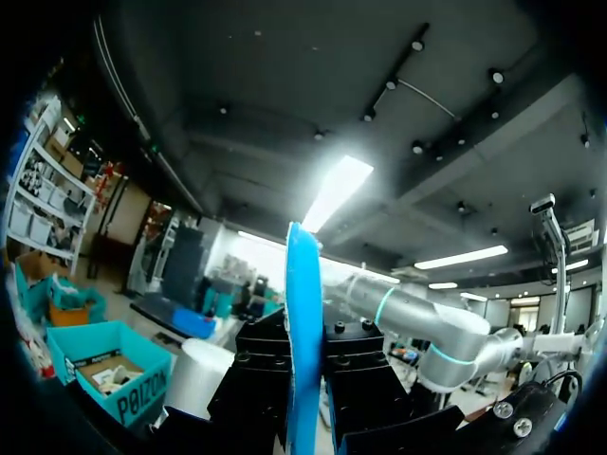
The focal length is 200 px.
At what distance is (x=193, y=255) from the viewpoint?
1765 millimetres

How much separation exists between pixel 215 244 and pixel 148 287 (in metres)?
2.03

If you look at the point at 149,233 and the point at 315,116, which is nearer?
the point at 315,116

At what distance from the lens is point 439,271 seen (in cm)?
441.7

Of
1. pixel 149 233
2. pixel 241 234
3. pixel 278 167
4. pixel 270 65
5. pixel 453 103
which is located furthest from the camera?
pixel 241 234

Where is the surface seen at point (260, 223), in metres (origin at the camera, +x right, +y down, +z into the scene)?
(-1.159, -0.235, 4.707)

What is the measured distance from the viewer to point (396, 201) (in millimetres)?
2513

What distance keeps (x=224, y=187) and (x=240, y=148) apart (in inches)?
63.96

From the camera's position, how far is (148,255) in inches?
133.26

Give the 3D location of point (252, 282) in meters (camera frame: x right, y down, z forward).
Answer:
(-1.269, 1.130, 4.328)

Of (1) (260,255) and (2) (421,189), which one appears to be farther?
(1) (260,255)

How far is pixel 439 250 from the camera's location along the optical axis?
3539 millimetres

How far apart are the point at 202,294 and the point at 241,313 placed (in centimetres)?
229.8

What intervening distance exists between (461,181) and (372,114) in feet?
4.80

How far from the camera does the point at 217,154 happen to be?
307.8 cm

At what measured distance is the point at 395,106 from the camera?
1551 millimetres

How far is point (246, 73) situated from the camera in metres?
1.59

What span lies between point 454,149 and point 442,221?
4.712 ft

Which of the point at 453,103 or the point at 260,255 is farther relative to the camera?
the point at 260,255

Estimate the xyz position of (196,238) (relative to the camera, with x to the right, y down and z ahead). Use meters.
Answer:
(-1.137, 0.054, 1.813)

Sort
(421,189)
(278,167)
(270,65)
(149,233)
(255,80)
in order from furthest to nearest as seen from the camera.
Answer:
(149,233) → (278,167) → (421,189) → (255,80) → (270,65)

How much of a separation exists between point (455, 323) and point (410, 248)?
4106 millimetres

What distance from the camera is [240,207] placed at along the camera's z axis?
15.650ft
